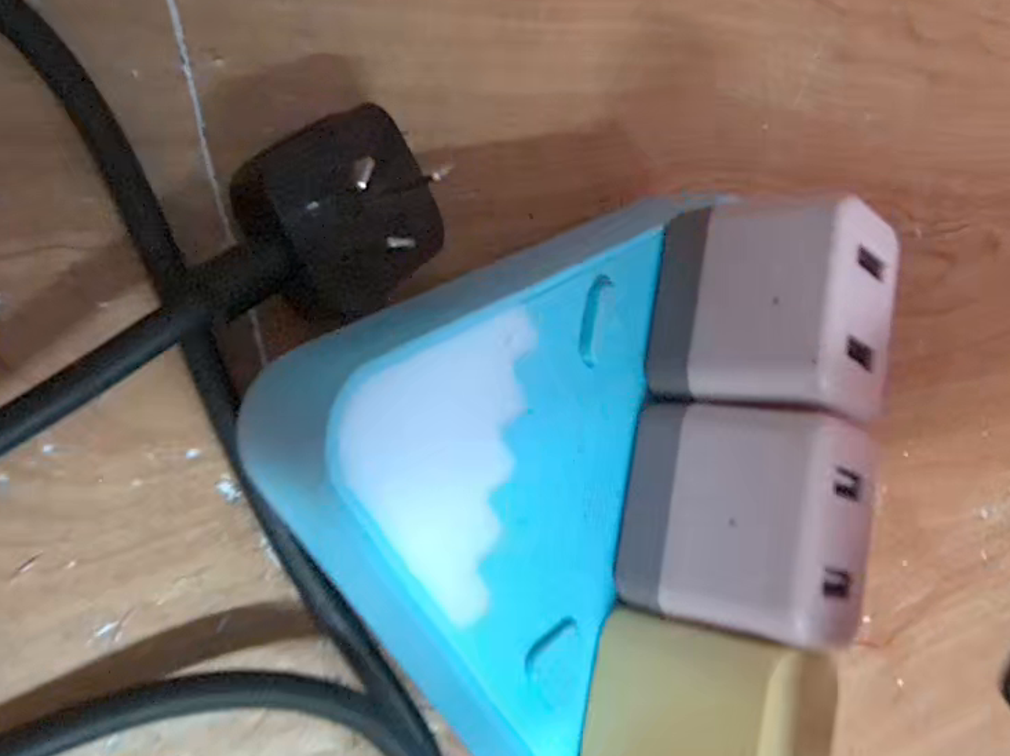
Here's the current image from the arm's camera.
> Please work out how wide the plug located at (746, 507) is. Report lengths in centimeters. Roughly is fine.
5
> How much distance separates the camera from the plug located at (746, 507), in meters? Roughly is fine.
0.18
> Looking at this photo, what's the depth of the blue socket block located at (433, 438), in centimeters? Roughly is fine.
17
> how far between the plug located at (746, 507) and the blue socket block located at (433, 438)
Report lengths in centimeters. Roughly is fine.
6
